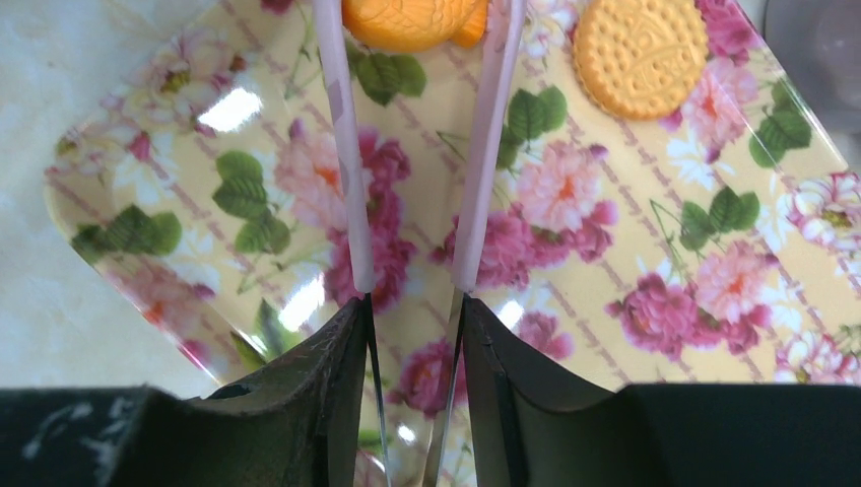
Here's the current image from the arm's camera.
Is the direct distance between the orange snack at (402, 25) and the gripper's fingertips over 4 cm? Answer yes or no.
Yes
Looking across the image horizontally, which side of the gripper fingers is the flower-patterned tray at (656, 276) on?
Right
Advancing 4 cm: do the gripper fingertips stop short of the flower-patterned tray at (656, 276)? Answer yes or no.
No
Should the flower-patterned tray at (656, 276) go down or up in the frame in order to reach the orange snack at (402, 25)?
Up
